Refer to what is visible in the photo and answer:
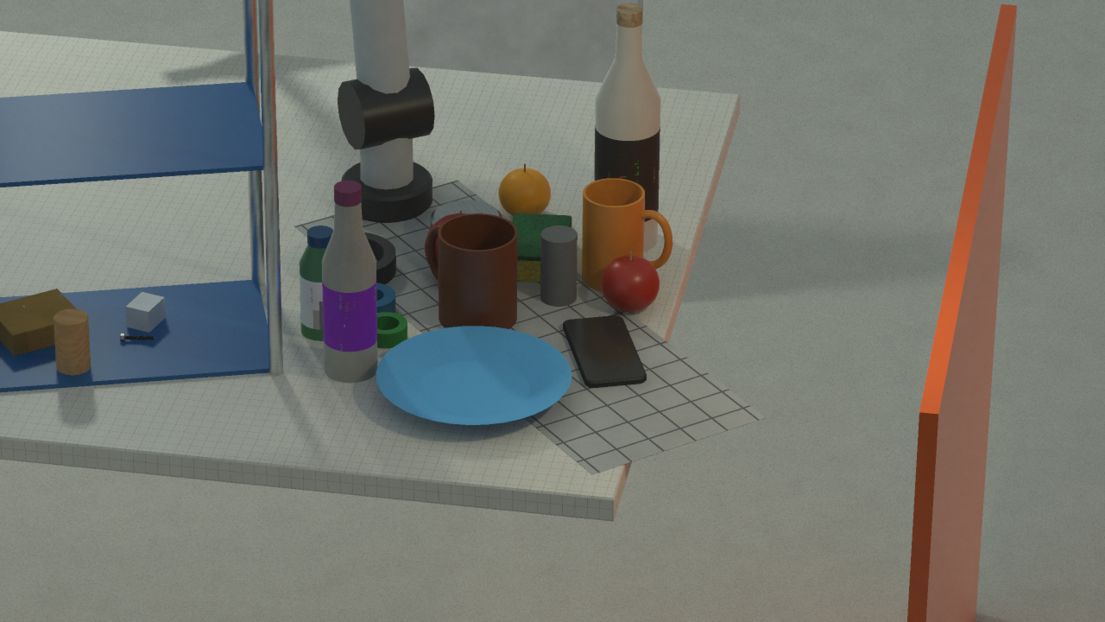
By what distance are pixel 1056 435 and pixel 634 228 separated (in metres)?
1.388

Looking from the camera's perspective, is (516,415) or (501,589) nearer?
(516,415)

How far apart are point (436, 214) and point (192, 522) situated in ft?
3.363

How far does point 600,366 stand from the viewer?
4744 mm

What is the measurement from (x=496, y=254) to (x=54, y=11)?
2.674 m

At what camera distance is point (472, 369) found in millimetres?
4745

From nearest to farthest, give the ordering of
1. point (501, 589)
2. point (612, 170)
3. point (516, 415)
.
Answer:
point (516, 415) < point (612, 170) < point (501, 589)

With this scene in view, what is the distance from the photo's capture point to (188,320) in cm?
483.5

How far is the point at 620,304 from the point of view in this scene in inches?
190.68

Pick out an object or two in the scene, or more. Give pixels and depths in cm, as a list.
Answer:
- cylinder (558, 265): 485.2 cm

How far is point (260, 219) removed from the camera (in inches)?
191.88

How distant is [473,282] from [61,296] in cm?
47.1

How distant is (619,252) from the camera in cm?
488.3

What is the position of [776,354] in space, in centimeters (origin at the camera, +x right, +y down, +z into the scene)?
(33.2, 6.5, 628.1)

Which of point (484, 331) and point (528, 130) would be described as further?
point (528, 130)

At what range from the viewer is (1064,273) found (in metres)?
6.504

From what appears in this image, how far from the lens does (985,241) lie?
5.009 meters

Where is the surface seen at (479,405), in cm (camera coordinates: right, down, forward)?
(-8.0, 10.4, 467.6)
